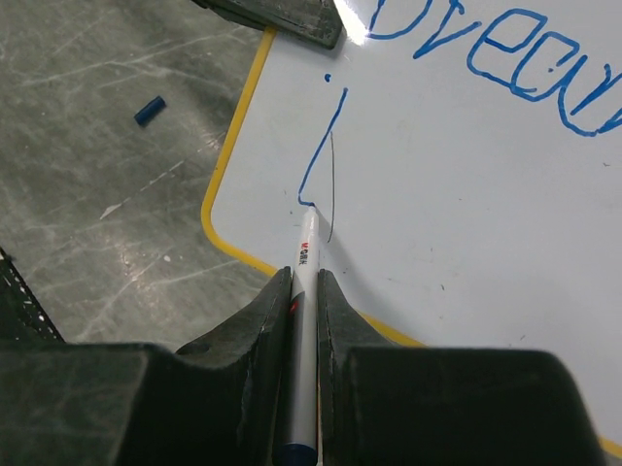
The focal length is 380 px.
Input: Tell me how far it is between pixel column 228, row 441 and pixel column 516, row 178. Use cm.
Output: They're about 15.5 cm apart.
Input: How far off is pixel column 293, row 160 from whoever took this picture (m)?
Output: Somewhere near 0.193 m.
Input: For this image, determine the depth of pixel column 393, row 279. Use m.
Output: Estimated at 0.187 m.
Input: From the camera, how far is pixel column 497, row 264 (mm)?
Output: The camera is 172 mm from pixel column 497, row 264.
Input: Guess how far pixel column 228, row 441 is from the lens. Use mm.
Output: Close to 61 mm.
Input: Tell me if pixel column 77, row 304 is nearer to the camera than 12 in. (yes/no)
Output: no
